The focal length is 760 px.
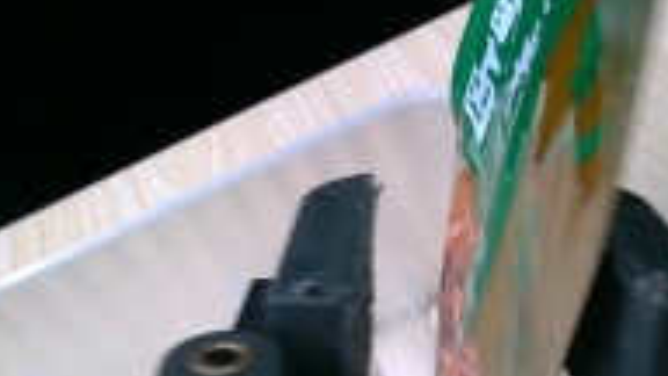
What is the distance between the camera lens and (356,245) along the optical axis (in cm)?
8.7

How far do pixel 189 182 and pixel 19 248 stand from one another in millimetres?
97

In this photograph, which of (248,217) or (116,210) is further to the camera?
(116,210)

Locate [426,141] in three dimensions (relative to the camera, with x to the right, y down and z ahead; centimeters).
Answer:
(3.2, -1.6, 25.6)

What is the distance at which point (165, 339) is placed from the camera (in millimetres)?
274

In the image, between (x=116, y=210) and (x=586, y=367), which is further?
(x=116, y=210)

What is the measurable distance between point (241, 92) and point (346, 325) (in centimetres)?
93.1

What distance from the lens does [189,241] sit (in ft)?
0.836

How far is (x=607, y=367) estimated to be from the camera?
0.270ft

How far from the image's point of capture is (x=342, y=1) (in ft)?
3.135

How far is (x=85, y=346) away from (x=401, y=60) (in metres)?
0.232

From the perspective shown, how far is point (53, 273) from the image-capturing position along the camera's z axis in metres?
0.247

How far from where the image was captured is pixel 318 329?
7.5 cm

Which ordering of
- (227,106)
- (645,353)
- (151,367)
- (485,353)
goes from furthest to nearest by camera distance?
(227,106)
(151,367)
(485,353)
(645,353)

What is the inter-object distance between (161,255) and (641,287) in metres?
0.200

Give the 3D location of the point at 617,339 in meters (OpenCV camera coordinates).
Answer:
(0.031, 0.016, 0.080)

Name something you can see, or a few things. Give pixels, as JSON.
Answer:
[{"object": "pouch", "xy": [527, 161]}]

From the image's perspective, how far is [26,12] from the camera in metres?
0.843
